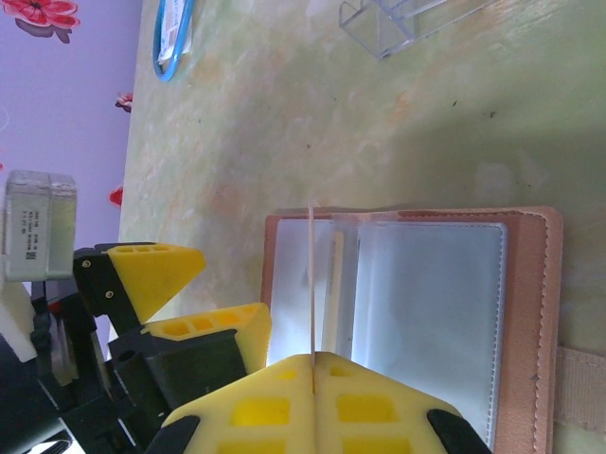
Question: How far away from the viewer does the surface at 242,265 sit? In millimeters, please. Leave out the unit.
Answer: 264

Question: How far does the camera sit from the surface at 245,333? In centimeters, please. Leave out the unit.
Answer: 16.2

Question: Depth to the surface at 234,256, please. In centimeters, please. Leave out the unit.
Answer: 27.5

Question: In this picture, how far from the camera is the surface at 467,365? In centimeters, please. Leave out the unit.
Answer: 12.6

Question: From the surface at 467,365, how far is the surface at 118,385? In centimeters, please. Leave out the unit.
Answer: 13.6

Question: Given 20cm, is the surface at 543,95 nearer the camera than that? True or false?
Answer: true

